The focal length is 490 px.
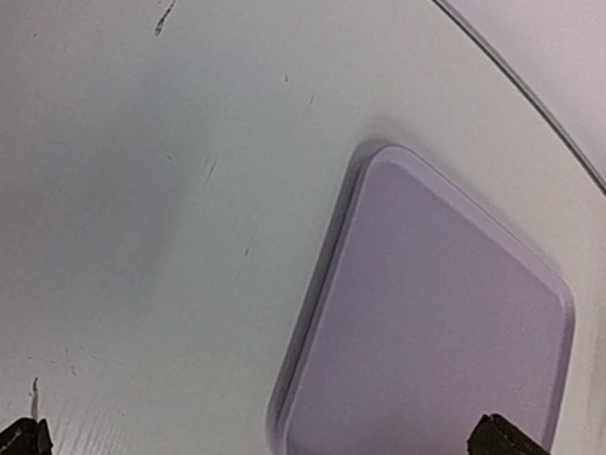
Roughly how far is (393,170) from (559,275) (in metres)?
0.254

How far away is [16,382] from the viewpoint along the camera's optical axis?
182mm

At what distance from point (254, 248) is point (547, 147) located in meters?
0.371

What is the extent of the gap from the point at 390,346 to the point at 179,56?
216 mm

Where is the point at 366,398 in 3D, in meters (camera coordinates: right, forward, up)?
(0.040, 0.288, -0.104)

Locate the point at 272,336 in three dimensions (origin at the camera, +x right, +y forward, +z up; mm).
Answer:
(-16, 259, -58)

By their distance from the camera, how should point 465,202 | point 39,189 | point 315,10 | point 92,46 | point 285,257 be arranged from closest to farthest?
point 39,189 < point 92,46 < point 285,257 < point 315,10 < point 465,202

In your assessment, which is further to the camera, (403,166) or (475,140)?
(475,140)

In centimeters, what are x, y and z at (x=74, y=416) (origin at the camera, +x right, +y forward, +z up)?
(-10.2, 19.4, -8.7)

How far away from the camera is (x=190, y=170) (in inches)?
9.65

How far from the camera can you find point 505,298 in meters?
0.386

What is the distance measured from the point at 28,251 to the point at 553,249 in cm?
45.4

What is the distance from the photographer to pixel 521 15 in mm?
421

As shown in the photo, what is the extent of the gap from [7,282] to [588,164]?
660 millimetres

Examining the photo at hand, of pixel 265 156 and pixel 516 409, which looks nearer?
pixel 265 156

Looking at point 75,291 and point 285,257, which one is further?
point 285,257

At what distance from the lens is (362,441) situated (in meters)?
0.282

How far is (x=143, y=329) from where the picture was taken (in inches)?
8.64

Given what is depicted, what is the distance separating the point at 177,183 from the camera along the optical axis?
240 mm

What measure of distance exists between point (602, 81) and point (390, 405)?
41.6 cm

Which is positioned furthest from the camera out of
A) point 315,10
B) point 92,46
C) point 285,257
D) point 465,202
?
point 465,202

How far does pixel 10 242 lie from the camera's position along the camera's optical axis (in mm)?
190

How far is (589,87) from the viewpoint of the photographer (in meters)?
0.473
